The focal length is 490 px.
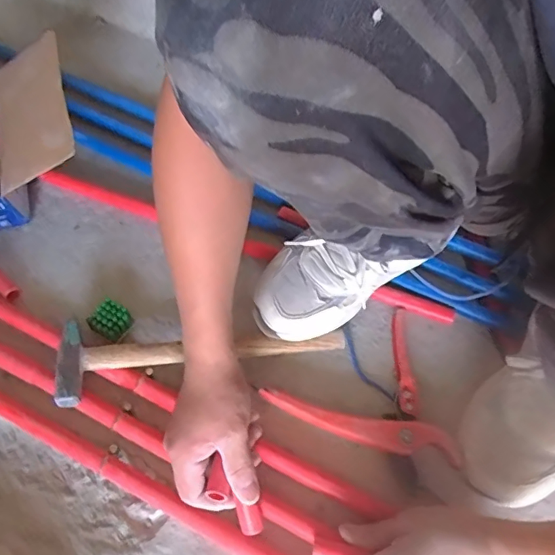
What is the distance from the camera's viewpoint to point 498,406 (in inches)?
19.17

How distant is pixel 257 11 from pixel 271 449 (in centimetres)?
42.9

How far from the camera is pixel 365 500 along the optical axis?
47.2 cm

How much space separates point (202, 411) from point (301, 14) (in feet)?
1.158

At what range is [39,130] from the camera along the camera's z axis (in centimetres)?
56.8

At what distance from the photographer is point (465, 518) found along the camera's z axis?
429 millimetres

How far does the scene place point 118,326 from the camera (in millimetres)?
555

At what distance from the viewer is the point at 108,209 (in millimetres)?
659

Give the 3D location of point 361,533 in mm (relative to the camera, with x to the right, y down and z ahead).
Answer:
(76, 233, 447)

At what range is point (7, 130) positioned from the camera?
590 mm

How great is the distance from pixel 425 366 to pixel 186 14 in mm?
498

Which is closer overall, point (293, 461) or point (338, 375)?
point (293, 461)

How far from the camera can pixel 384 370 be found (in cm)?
56.3

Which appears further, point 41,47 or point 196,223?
point 41,47

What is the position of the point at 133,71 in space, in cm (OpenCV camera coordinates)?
(-24.6, -35.1, 83.7)

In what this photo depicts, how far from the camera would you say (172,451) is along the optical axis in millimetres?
425

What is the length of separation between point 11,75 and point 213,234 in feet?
1.354

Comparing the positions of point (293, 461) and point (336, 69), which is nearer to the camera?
point (336, 69)

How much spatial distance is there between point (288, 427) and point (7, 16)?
91.5 centimetres

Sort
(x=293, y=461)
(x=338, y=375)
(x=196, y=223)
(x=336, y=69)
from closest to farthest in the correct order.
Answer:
(x=336, y=69) → (x=196, y=223) → (x=293, y=461) → (x=338, y=375)

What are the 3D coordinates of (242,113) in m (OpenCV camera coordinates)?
(-0.013, -0.061, 0.184)

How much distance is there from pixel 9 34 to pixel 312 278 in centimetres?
83.1

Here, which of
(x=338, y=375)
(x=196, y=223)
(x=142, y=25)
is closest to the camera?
(x=196, y=223)
